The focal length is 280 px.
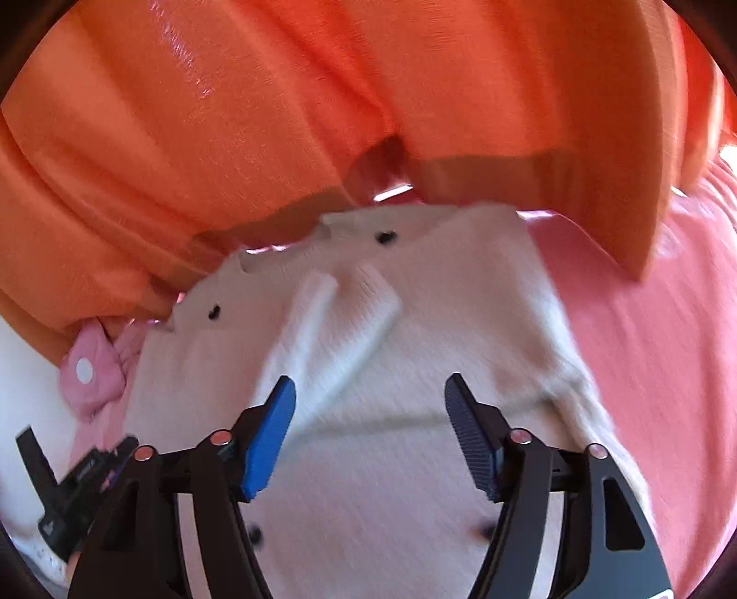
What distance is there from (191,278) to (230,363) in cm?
17.2

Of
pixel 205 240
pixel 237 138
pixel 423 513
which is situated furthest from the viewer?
pixel 205 240

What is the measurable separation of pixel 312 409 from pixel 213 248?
0.804 feet

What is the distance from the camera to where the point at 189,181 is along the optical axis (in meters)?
0.24

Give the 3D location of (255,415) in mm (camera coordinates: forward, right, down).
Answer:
(88, -38, 37)

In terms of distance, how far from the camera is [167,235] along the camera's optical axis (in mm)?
291

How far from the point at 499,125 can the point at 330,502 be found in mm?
326

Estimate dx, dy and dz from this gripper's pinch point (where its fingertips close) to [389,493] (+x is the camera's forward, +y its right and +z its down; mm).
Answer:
(40, 15, 94)

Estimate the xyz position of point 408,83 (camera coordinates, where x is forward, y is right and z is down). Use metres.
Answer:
(0.169, 0.032, -0.173)

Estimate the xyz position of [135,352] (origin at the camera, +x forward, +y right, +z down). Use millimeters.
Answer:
(404, -440, 87)

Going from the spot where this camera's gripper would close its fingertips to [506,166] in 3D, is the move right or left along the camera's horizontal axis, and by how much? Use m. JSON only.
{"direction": "right", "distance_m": 0.124}

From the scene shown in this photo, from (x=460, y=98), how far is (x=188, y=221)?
31.5 centimetres

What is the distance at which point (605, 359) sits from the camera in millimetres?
172

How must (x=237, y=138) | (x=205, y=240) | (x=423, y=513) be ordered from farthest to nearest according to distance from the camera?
(x=205, y=240) → (x=237, y=138) → (x=423, y=513)

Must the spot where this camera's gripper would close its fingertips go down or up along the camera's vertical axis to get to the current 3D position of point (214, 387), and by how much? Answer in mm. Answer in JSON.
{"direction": "down", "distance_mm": 51}

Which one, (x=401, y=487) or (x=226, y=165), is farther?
(x=226, y=165)

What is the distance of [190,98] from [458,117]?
0.787 ft

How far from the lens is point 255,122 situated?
206mm

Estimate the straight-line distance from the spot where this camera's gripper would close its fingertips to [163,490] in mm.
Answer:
98

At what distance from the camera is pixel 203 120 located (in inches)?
7.64

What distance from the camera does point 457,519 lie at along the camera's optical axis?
0.14 metres

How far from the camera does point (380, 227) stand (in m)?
0.30

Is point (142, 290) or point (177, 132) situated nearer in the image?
point (177, 132)

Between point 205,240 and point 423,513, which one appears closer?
point 423,513

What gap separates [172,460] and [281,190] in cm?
27.0

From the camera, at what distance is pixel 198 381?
283 millimetres

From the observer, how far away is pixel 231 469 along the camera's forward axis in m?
0.07
